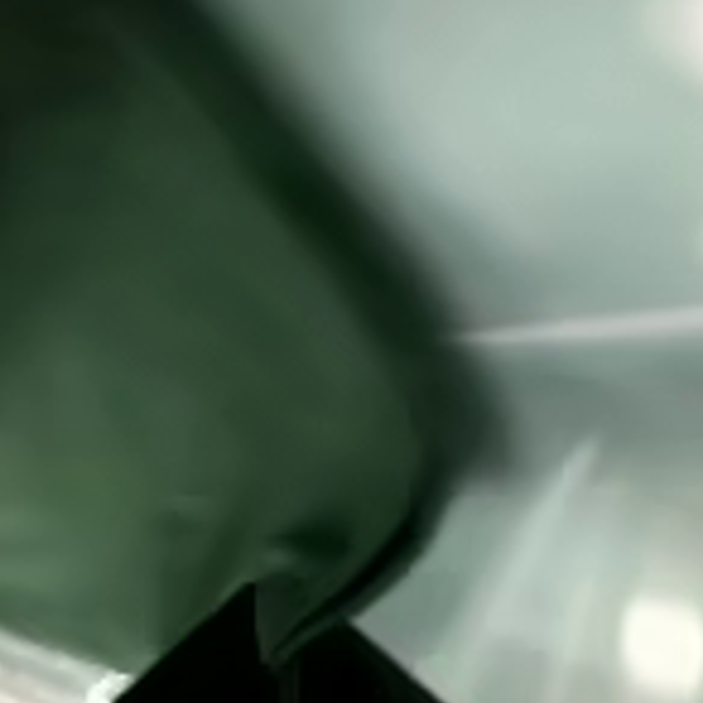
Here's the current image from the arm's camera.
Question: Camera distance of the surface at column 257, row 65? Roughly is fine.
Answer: 139 millimeters

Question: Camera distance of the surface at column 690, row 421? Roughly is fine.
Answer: 138 millimeters

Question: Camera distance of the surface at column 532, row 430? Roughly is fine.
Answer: 157 millimeters

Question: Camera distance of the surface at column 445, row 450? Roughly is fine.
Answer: 171 millimeters

